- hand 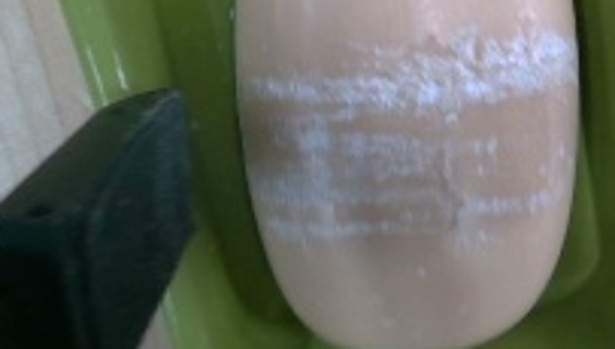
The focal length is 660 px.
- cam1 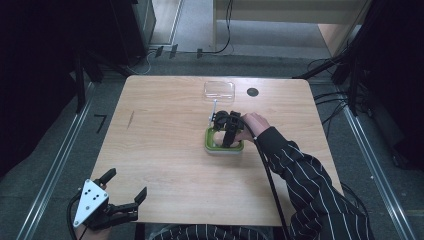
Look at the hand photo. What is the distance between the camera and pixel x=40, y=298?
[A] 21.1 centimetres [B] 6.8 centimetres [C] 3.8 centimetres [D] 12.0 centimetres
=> B
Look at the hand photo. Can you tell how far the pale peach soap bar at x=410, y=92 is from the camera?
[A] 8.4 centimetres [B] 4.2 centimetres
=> A
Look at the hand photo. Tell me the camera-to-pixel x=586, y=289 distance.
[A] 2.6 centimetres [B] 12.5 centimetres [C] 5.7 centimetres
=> B
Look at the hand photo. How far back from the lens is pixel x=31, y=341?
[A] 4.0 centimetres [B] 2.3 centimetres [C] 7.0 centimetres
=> C
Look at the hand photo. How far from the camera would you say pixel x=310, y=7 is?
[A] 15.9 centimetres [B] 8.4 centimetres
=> B
